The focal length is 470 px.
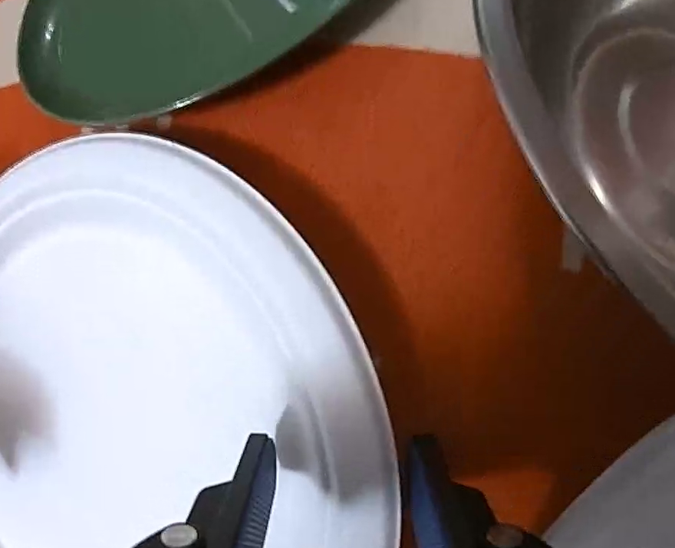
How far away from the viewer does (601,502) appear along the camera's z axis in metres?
0.09

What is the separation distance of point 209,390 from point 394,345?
2.18 inches

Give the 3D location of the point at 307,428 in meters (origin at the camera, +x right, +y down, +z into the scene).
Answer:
(-0.008, 0.040, 0.117)

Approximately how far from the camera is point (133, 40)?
0.525 ft

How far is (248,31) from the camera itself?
0.14 metres

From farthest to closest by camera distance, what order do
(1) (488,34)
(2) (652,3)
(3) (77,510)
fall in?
(3) (77,510)
(2) (652,3)
(1) (488,34)

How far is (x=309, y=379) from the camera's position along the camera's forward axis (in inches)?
4.51

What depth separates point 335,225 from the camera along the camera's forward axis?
0.441 ft

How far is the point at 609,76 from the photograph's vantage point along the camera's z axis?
4.53 inches

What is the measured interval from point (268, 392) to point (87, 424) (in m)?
0.07

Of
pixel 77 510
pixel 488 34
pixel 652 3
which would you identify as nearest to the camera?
pixel 488 34

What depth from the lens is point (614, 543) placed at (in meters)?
0.10

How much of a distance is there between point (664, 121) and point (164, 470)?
0.638 feet

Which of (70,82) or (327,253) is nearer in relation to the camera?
(327,253)

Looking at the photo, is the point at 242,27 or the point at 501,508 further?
the point at 242,27

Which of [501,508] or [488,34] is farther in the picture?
[501,508]

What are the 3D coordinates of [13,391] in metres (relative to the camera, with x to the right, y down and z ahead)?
(-0.131, 0.043, 0.151)

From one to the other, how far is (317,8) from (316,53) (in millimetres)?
16

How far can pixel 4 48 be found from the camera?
0.19 metres

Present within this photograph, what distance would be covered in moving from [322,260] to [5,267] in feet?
0.42

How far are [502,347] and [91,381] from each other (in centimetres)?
13.2

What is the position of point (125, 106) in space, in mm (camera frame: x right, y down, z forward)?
(-74, -61, 146)

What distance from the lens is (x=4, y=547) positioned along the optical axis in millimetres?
147
